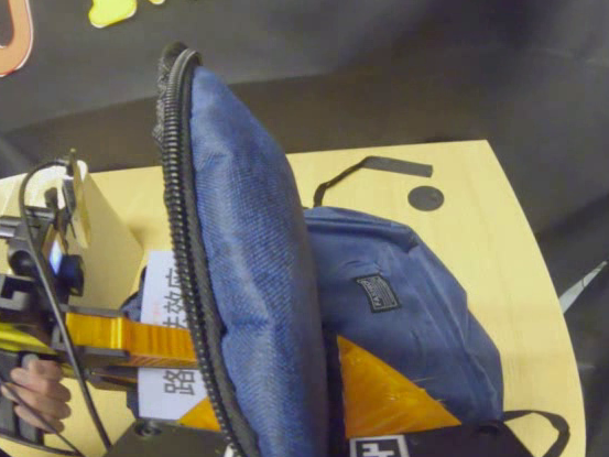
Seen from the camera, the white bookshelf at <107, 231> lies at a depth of 469 millimetres.
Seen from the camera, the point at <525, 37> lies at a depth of 385 millimetres.
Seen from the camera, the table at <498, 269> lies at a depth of 392 millimetres.
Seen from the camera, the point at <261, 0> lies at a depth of 428 millimetres.
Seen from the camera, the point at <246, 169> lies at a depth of 83 millimetres.
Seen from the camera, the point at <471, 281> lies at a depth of 391 millimetres.
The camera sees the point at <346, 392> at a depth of 101 millimetres.
